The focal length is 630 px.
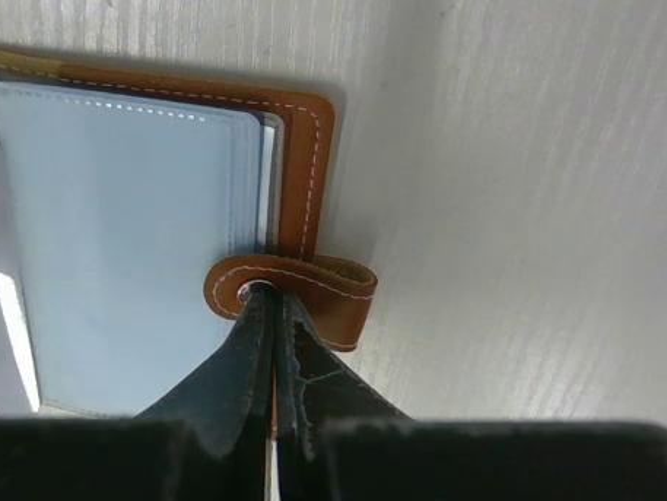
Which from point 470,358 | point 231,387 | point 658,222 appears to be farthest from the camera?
point 470,358

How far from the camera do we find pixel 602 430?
1.38 inches

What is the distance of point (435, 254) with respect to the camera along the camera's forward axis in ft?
0.503

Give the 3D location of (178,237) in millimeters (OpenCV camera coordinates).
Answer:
(-36, -3, 144)

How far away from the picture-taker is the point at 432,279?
0.515ft

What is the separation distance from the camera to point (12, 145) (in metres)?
0.132

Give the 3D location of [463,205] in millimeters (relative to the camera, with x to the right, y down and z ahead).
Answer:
(29, -10, 146)

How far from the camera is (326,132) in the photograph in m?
0.134

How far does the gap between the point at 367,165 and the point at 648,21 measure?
6.1cm

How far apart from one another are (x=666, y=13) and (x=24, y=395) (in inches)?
6.84

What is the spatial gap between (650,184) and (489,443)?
0.416 ft

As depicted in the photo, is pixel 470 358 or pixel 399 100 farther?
pixel 470 358

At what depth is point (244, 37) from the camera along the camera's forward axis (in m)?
0.126

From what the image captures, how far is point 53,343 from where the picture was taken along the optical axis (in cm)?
16.3

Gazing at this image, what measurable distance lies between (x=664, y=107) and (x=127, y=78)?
0.364 ft

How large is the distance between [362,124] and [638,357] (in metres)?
0.095

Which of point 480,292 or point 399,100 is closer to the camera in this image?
point 399,100

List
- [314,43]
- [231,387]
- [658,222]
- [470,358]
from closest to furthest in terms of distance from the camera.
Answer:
[231,387] < [314,43] < [658,222] < [470,358]

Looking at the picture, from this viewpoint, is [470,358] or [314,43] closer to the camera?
[314,43]

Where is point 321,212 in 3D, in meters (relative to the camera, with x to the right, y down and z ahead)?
(-0.003, -0.009, 0.148)

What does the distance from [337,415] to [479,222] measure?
80 mm

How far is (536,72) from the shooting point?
13.0 cm

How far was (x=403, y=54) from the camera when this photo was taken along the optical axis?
128mm
